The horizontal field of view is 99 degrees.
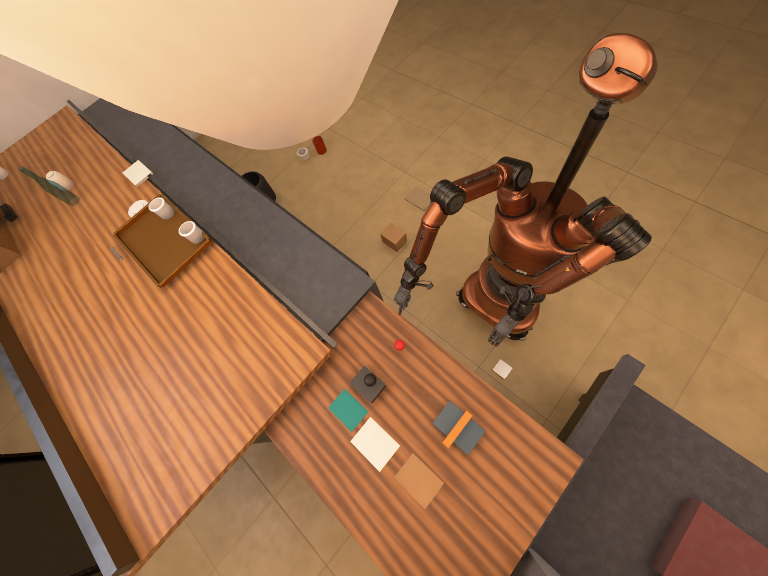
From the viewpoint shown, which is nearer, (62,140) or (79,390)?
(79,390)

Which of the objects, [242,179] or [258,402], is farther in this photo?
[242,179]

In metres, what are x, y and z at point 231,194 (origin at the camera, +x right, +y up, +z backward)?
(-0.934, 0.573, -1.997)

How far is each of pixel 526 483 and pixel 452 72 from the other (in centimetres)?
363.4

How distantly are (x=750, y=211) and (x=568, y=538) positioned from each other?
8.581ft

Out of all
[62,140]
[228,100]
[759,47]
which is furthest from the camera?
[759,47]

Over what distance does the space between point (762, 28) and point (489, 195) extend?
3.026 metres

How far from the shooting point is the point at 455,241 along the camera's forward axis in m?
2.601

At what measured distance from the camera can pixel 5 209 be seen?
2120 millimetres

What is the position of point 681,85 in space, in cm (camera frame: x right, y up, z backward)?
(260.6, 177.4, -285.7)

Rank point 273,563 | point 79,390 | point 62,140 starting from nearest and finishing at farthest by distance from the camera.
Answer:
point 79,390
point 273,563
point 62,140

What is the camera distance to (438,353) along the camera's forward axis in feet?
4.843

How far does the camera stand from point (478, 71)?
3298 mm

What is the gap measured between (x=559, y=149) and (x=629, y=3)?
209.2 centimetres

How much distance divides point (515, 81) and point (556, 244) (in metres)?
2.712

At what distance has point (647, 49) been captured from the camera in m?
0.709

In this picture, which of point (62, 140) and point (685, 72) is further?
point (685, 72)

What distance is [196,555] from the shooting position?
6.665 ft

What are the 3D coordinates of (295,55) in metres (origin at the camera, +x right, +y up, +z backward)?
(-0.057, 0.150, -0.210)

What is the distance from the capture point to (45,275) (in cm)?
190.3

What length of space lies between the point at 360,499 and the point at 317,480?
194 mm

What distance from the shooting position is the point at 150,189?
204.8 cm

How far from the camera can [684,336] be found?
2.095 metres
